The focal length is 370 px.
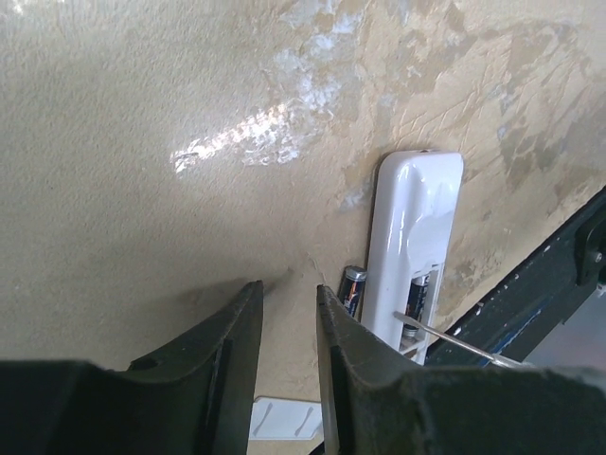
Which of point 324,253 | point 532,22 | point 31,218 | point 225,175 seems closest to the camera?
point 31,218

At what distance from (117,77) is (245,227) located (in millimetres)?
65

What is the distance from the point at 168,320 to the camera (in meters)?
0.139

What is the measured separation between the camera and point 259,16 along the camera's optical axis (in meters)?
0.120

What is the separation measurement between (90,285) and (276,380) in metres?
0.101

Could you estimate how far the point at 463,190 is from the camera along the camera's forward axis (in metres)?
0.215

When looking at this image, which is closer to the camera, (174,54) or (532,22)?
(174,54)

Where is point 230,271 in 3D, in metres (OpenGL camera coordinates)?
(-0.031, -0.016, -0.147)

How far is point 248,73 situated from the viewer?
124 mm

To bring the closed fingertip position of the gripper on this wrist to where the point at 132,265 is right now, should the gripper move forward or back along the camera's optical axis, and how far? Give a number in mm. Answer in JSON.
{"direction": "back", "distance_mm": 24}

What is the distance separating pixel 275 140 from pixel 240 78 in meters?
0.025

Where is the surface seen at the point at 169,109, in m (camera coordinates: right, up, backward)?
(-0.043, 0.038, -0.115)

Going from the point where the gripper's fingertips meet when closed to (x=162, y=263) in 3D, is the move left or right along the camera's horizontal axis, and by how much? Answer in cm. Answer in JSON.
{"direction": "left", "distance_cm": 4.4}

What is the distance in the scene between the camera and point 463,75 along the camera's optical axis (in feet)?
0.597

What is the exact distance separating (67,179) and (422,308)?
0.171 m

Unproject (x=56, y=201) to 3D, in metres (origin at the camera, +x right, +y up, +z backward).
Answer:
(-0.074, 0.008, -0.106)

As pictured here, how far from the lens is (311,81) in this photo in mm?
138

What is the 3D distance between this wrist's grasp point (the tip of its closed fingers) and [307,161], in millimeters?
53

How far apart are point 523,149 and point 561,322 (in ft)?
0.765

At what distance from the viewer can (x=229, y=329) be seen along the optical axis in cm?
9.4

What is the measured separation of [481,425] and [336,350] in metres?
0.053

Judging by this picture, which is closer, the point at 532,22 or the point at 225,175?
the point at 225,175

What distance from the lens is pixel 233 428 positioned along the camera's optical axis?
87mm

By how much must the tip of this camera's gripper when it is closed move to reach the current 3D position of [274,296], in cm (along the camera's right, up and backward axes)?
(-0.7, -0.5, -1.5)

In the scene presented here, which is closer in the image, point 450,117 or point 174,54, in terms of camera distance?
point 174,54

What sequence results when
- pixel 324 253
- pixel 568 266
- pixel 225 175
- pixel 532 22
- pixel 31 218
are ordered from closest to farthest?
pixel 31 218, pixel 225 175, pixel 324 253, pixel 532 22, pixel 568 266

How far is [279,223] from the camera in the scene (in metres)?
0.152
